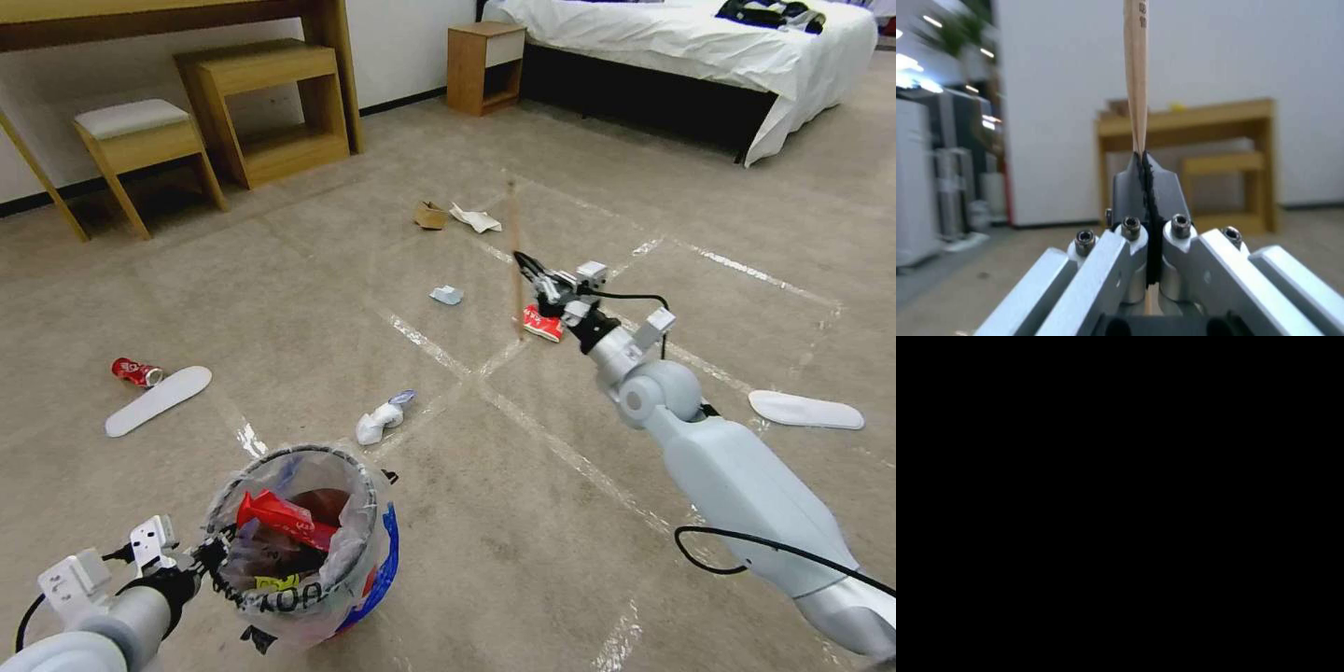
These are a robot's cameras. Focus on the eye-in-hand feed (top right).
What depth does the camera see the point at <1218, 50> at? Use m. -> 2.07 m
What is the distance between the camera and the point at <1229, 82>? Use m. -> 2.08 m
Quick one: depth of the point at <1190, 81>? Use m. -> 2.12 m
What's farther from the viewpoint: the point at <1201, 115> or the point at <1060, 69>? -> The point at <1060, 69>
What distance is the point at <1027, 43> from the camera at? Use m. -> 2.29 m
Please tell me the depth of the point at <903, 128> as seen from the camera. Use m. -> 1.79 m
